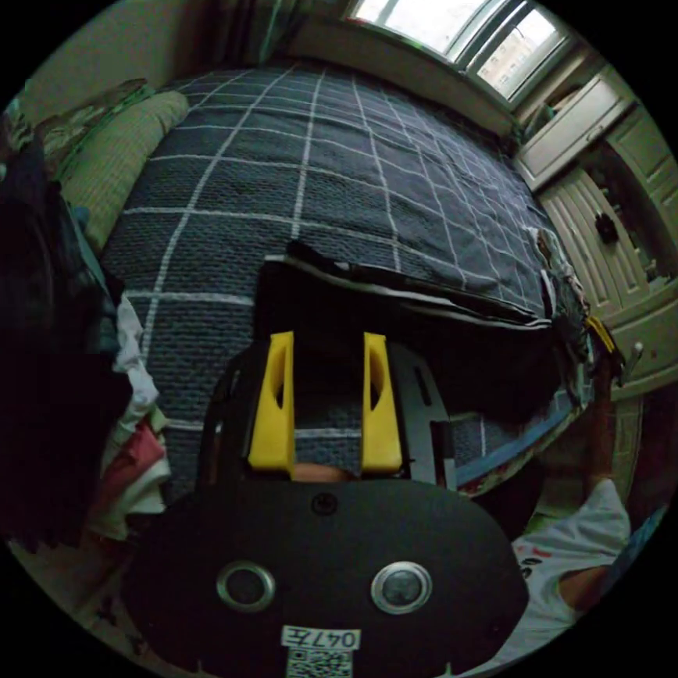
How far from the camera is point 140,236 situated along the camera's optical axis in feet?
0.969

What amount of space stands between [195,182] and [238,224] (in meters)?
0.186

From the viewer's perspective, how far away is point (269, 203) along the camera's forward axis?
411mm

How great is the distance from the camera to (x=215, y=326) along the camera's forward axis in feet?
1.028

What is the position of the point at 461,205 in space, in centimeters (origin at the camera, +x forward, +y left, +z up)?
(71.6, -49.9, 52.9)

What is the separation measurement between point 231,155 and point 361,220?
0.393 metres

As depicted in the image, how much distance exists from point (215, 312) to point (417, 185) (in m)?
0.740

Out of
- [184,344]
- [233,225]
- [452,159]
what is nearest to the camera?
[184,344]

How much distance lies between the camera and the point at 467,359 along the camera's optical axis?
477 millimetres

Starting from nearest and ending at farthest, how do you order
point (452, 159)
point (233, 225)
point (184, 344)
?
1. point (184, 344)
2. point (233, 225)
3. point (452, 159)

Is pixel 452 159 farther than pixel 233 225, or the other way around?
pixel 452 159

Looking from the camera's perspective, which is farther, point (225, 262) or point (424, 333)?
point (424, 333)

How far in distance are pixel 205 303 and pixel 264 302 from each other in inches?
3.88

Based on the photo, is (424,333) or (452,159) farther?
(452,159)

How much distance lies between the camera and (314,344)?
0.358 m

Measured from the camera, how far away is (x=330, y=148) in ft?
1.747

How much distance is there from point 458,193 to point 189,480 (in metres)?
1.219

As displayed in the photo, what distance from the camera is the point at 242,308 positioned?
1.103 ft

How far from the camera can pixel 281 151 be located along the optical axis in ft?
1.538

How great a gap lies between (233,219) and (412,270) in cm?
41.0

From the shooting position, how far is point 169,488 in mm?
219

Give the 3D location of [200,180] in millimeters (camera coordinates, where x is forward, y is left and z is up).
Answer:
(367, 316, 366)

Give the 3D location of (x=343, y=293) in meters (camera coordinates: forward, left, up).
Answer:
(0.394, -0.008, 0.083)
